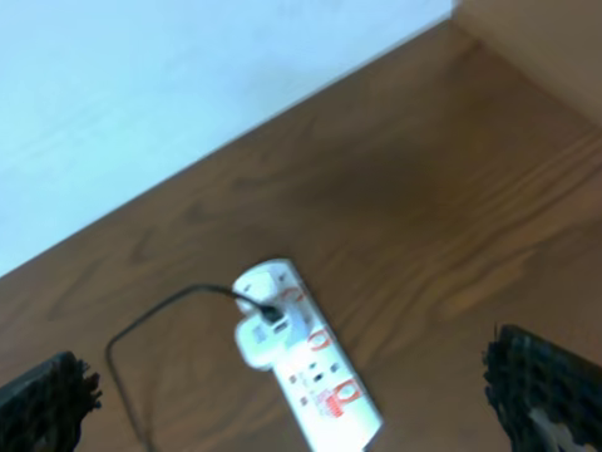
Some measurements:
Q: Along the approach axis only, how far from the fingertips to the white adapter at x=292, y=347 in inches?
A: 9.0 inches or so.
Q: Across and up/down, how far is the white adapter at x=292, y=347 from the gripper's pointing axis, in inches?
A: It's 0.7 inches right and 7.7 inches down.
